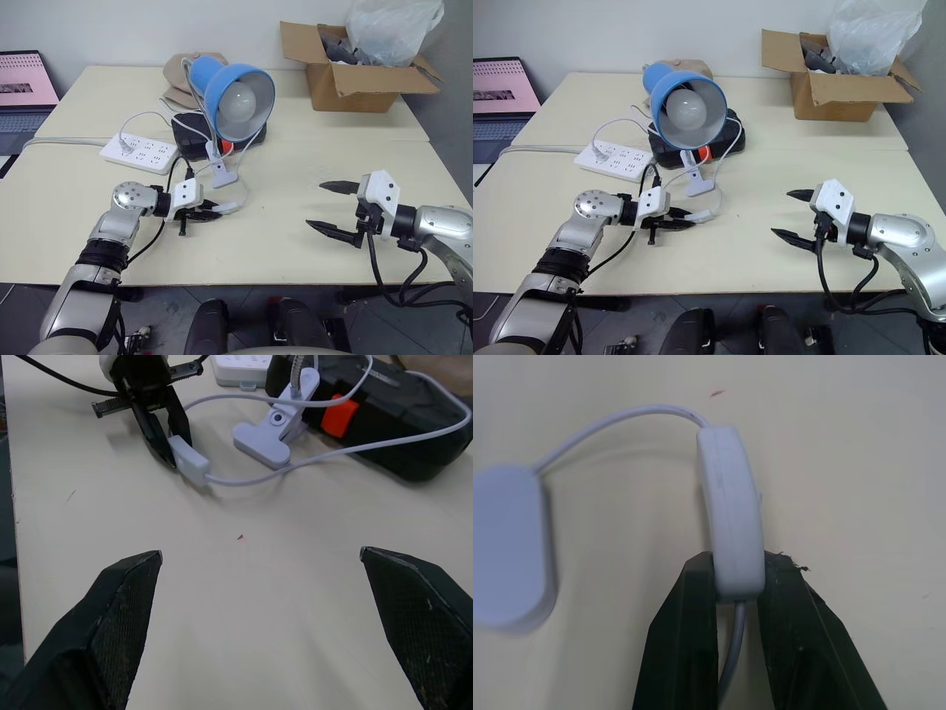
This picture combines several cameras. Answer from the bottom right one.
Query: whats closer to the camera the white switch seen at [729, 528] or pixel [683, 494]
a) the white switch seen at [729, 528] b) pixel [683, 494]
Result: a
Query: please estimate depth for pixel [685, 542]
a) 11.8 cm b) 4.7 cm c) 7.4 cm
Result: a
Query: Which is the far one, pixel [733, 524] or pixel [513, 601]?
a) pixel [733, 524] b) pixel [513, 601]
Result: b
